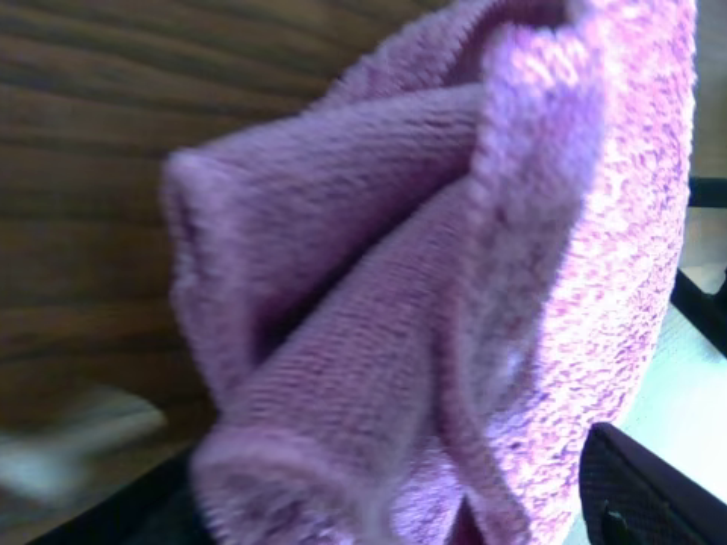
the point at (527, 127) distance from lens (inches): 3.7
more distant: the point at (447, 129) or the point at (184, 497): point at (447, 129)
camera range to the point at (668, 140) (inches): 4.8
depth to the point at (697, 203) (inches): 5.9
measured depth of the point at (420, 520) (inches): 4.0
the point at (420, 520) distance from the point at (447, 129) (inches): 3.2
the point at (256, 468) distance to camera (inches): 2.9
